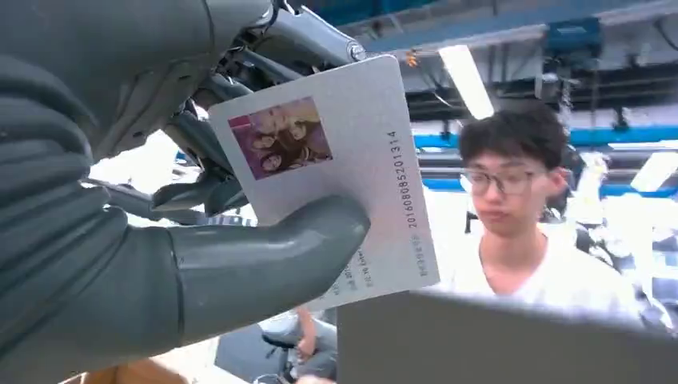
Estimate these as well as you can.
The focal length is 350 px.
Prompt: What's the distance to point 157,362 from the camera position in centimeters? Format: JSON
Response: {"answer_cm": 29.0}

